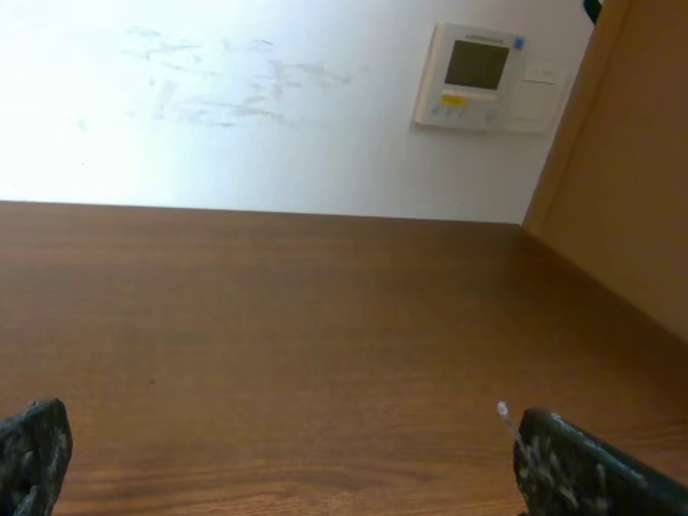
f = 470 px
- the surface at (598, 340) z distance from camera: 20.4 inches.
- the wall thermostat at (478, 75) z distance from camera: 25.2 inches.
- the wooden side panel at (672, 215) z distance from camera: 23.1 inches.
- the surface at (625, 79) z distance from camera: 25.4 inches.
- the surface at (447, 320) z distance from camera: 19.3 inches.
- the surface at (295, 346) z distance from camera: 15.8 inches.
